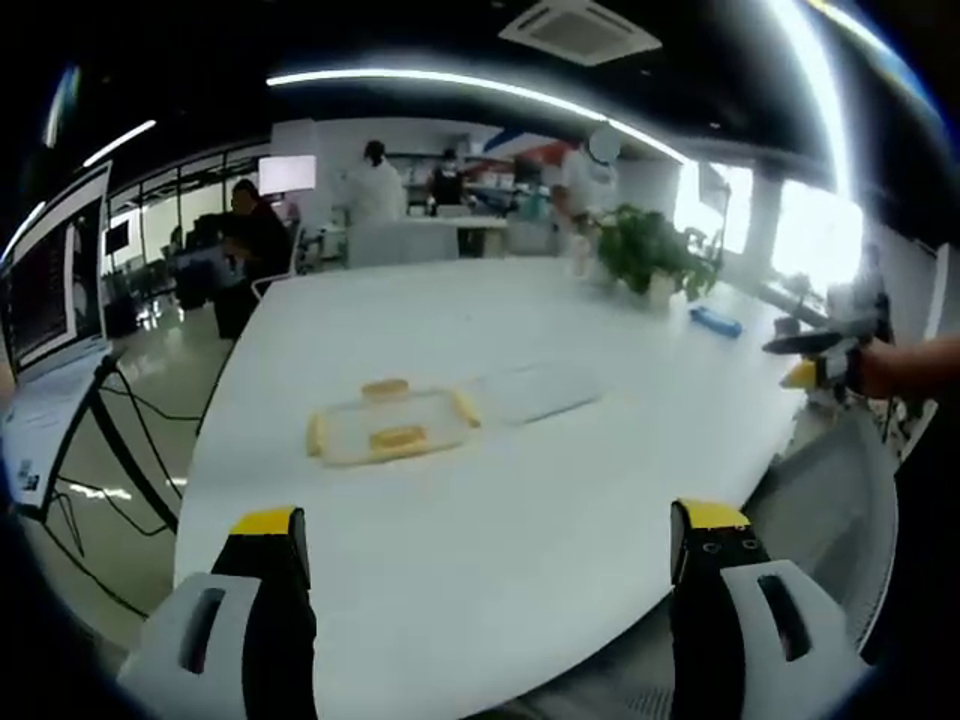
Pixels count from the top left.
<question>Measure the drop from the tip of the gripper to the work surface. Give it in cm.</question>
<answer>roughly 14.9cm</answer>
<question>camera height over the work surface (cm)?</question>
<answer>roughly 25.4cm</answer>
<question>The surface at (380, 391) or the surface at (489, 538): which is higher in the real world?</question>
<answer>the surface at (380, 391)</answer>
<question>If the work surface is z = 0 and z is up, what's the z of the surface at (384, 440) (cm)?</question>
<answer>roughly 2.6cm</answer>
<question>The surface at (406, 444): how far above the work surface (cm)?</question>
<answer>roughly 1.6cm</answer>
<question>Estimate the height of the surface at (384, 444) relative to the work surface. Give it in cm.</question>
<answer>roughly 2.2cm</answer>
